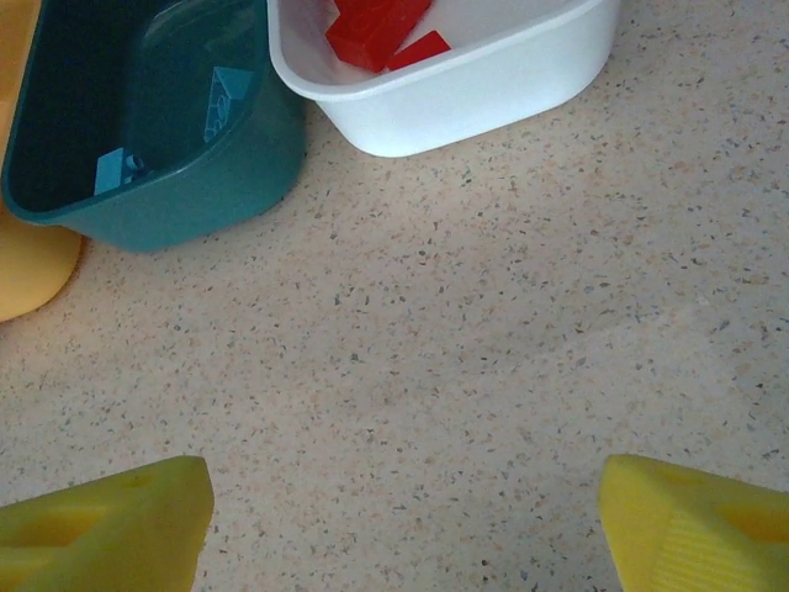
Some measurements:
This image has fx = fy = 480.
Prompt: To push the blue lego at (118, 167) off the farther of the photo's left and right edges, which side of it do I poke, right or left?
Response: left

Prompt: As the wrist camera sees it, which direction, right or left, takes the gripper away from contact with the blue lego at (118, 167)?
Response: right

